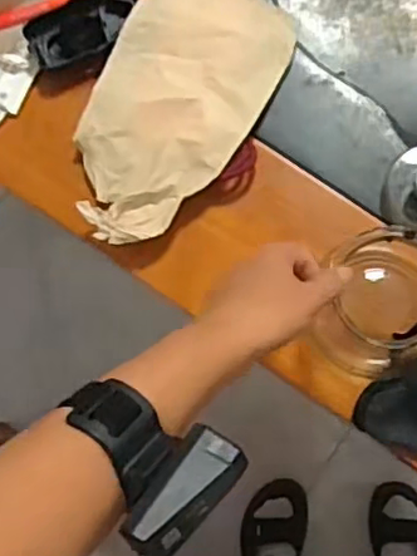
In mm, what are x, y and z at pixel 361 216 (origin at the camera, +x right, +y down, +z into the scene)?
(138, -55, 660)

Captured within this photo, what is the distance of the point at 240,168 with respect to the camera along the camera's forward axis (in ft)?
2.260

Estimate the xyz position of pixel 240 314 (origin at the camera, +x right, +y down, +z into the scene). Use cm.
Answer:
(2.0, 2.3, 45.4)

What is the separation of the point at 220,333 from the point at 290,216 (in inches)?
10.09

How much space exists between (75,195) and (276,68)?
22.0 centimetres

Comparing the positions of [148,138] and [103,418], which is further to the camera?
[148,138]

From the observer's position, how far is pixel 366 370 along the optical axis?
618 millimetres

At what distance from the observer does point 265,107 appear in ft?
2.268

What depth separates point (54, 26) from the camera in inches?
28.43

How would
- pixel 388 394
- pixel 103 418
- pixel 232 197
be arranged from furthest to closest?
pixel 232 197, pixel 388 394, pixel 103 418

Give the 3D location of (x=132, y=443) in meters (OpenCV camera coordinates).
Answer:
(-0.039, 0.087, 0.389)

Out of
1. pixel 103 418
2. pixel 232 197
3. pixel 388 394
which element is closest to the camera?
pixel 103 418

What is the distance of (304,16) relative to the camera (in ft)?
2.368

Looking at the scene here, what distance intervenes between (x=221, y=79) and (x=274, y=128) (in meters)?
0.065

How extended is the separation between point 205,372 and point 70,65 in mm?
407

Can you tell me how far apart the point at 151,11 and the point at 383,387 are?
1.324 feet

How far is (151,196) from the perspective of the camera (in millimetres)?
669

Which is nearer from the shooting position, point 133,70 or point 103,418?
point 103,418

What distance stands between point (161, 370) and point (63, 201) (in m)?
0.327

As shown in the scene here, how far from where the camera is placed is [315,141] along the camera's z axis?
0.686 m

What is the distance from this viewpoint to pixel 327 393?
647mm

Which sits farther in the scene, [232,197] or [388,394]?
[232,197]

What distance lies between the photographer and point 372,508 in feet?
4.240
